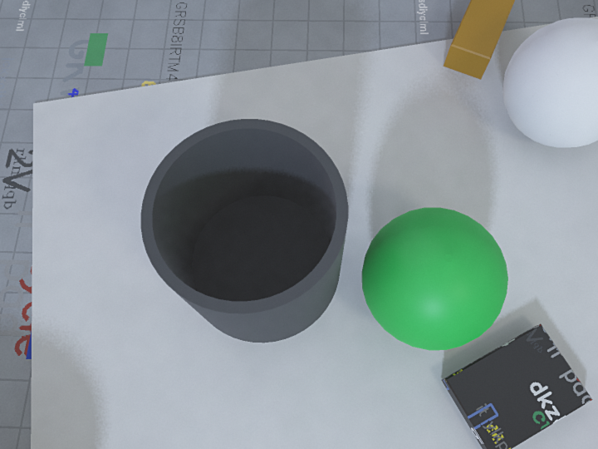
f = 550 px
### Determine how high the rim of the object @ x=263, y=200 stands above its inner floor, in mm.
74 mm

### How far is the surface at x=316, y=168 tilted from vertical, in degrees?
0 deg

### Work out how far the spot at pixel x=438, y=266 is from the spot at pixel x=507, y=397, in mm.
85 mm

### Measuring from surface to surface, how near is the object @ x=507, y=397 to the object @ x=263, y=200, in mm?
67 mm

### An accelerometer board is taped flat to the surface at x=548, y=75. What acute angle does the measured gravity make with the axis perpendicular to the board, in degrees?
49 deg

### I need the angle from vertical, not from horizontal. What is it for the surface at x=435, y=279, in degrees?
69 deg

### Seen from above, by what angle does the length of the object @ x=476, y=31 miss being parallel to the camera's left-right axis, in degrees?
65 deg

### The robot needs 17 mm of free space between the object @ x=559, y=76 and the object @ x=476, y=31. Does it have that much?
No

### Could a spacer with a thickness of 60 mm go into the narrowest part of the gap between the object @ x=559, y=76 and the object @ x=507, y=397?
Yes

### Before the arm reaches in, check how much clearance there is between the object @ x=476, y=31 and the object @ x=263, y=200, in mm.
123 mm

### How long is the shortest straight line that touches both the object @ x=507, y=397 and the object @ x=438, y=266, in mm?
16 mm

